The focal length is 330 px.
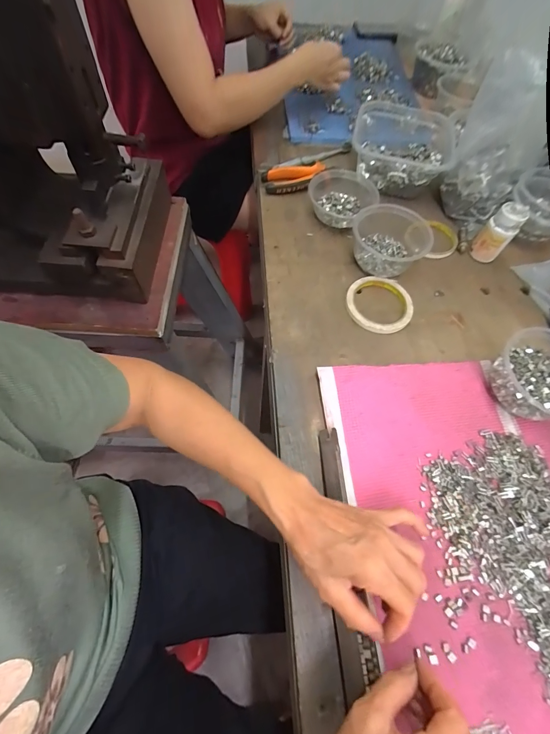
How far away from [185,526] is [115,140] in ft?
1.826

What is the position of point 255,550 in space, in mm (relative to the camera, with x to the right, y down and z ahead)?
(-32, 302, 542)

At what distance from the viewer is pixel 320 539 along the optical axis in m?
0.276

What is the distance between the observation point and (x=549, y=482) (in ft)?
1.212

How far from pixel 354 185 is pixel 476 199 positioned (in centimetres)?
20.2

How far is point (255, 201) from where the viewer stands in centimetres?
79.5

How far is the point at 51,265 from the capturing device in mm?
449

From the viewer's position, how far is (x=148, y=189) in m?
0.502

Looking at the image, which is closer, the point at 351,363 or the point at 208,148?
the point at 351,363

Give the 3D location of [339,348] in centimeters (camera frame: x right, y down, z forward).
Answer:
(8.8, -2.6, 45.3)

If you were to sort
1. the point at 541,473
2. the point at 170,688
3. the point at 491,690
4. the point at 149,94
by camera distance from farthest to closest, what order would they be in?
the point at 149,94 → the point at 170,688 → the point at 541,473 → the point at 491,690

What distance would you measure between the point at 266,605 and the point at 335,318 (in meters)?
0.446

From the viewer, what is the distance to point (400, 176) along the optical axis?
1.855ft

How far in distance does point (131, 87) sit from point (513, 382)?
76.3cm

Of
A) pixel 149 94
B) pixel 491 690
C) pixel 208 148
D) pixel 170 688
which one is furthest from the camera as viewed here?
pixel 208 148

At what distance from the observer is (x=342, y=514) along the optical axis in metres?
0.297

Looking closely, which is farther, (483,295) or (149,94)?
(149,94)

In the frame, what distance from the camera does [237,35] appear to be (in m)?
0.807

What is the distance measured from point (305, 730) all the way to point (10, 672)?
235 mm

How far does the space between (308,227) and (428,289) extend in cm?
22.1

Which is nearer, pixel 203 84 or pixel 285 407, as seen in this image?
pixel 285 407

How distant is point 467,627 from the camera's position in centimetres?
31.1

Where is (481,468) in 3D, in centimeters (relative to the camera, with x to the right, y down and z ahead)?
(23.8, 11.7, 37.9)
